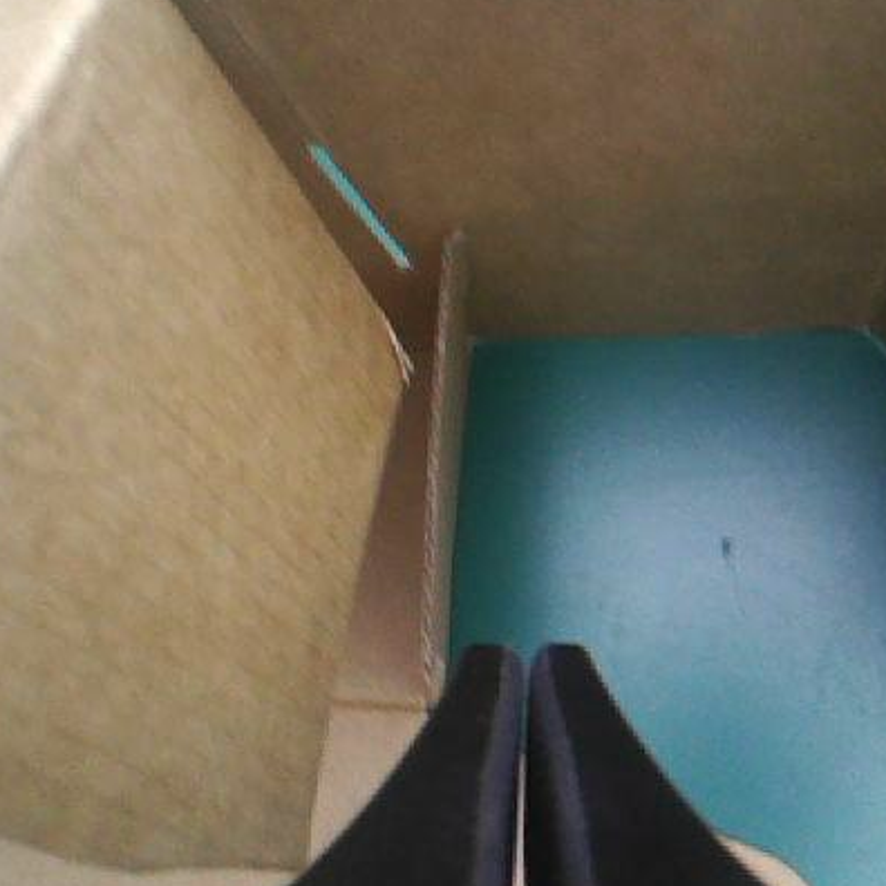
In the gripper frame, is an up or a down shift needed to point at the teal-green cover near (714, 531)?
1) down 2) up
1
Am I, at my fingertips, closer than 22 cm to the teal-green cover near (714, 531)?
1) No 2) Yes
2
